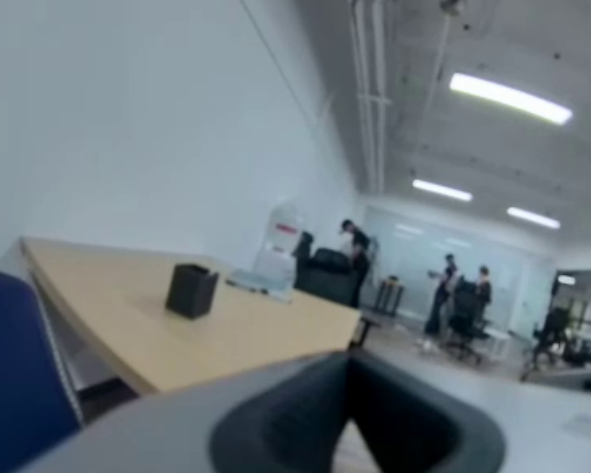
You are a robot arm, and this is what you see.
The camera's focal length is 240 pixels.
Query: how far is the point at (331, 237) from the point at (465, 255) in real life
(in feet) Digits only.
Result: 9.3
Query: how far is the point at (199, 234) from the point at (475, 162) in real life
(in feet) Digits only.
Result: 15.9
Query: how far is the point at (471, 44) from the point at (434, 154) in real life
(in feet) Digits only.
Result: 8.9
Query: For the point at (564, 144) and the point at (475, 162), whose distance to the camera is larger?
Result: point at (475, 162)
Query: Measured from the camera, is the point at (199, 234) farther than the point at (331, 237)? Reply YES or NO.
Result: NO.
